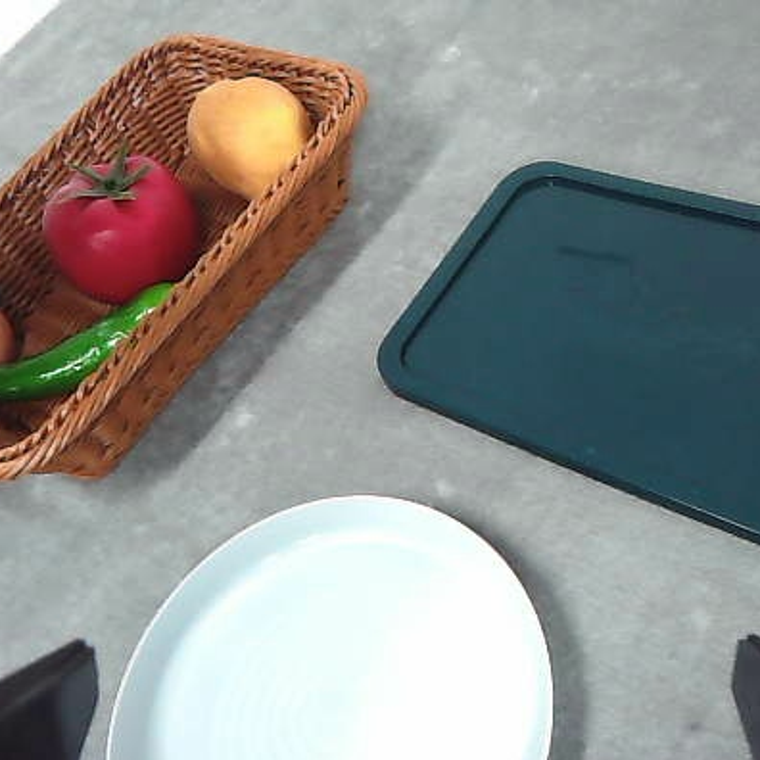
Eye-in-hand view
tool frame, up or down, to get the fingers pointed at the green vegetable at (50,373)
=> Shift down.
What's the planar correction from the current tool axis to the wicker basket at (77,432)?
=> It's 157 millimeters left and 63 millimeters down.
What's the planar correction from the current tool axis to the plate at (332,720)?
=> Go 33 millimeters left and 154 millimeters down.
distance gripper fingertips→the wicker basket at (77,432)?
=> The wicker basket at (77,432) is 323 millimeters away.
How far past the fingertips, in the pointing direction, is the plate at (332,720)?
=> Still 184 millimeters.
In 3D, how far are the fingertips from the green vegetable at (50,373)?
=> It measures 396 millimeters.
